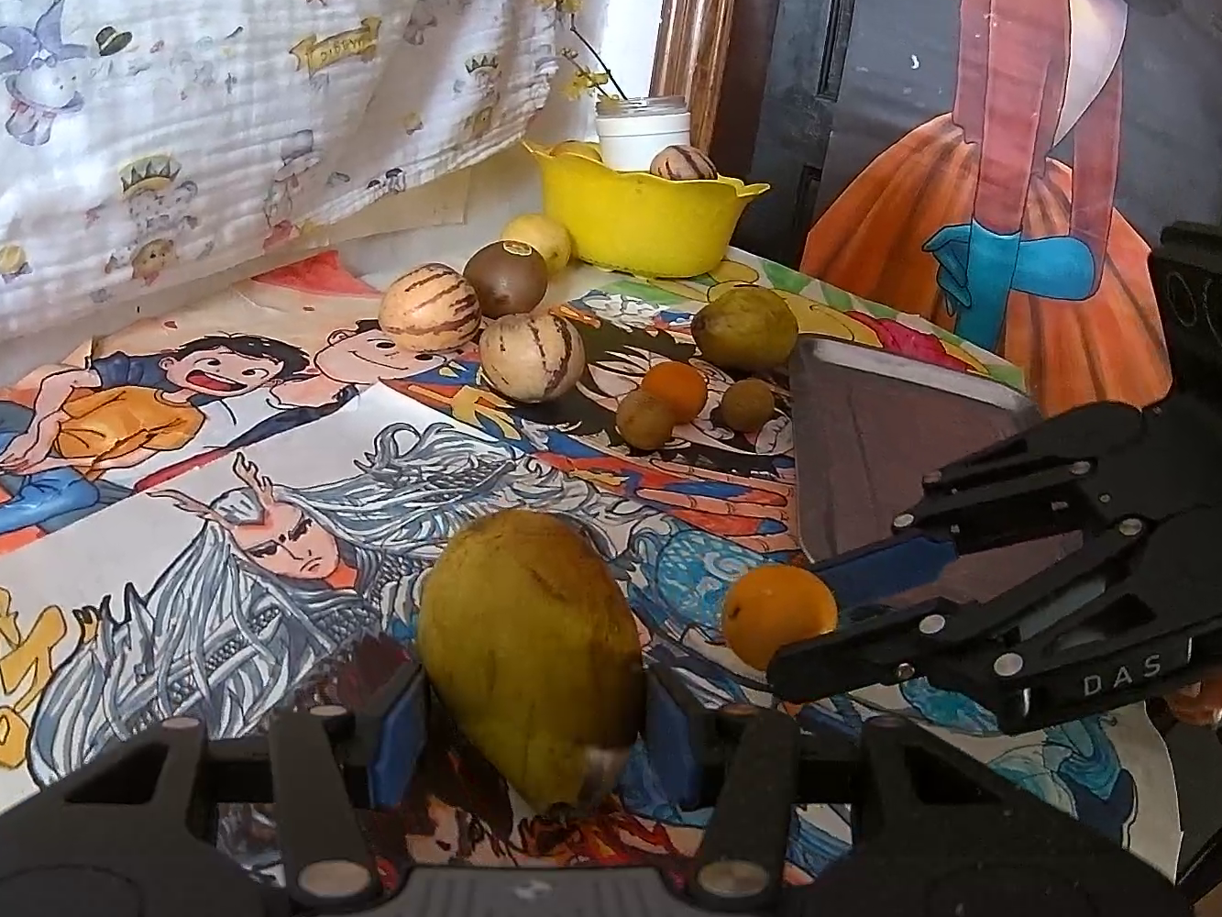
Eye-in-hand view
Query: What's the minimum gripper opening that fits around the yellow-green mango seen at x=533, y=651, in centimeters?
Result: About 4.6 cm.
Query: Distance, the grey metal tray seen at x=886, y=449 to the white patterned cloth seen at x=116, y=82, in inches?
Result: About 16.9 in.
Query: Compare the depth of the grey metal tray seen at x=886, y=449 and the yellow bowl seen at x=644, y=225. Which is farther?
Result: The yellow bowl.
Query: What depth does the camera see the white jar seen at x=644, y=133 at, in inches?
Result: About 19.0 in.
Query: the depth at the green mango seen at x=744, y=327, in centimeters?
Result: About 38.2 cm.
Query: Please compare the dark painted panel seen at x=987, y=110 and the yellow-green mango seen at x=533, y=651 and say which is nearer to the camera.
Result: The yellow-green mango.
